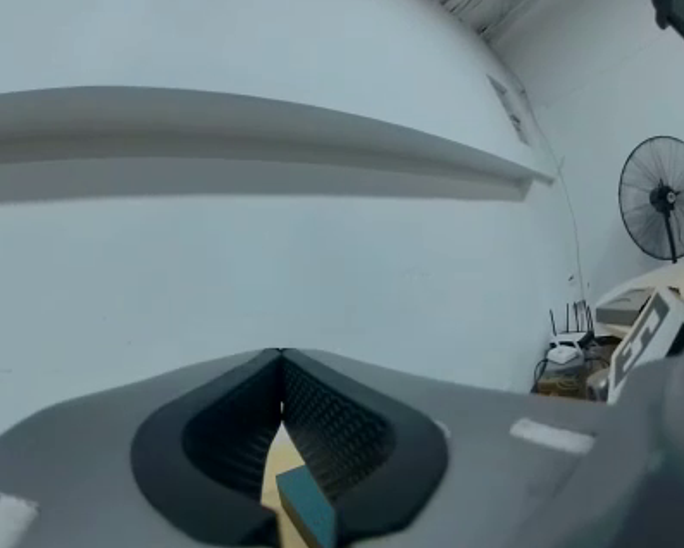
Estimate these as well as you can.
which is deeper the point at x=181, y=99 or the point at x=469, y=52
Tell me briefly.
The point at x=469, y=52 is the farther one.
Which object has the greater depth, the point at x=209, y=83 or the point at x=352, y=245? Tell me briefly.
Looks like the point at x=352, y=245.
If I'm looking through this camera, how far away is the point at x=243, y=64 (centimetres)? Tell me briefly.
The point at x=243, y=64 sits about 43.2 centimeters away.
